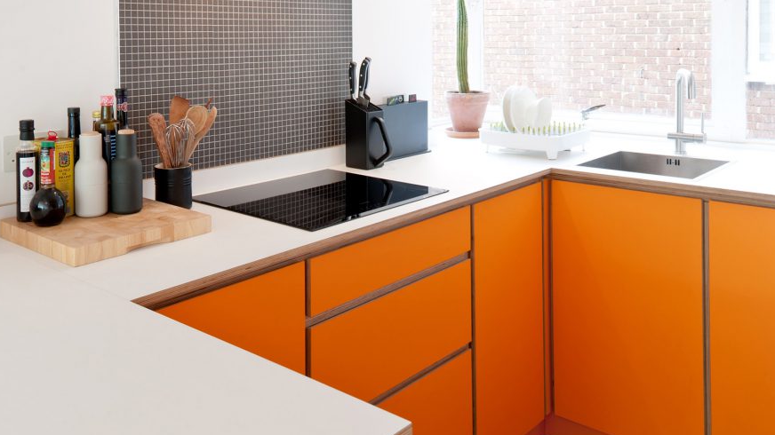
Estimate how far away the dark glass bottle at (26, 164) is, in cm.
170.4
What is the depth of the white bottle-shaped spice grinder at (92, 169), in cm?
177.4
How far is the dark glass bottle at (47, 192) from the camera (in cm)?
169.6
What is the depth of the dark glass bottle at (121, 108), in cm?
185.4
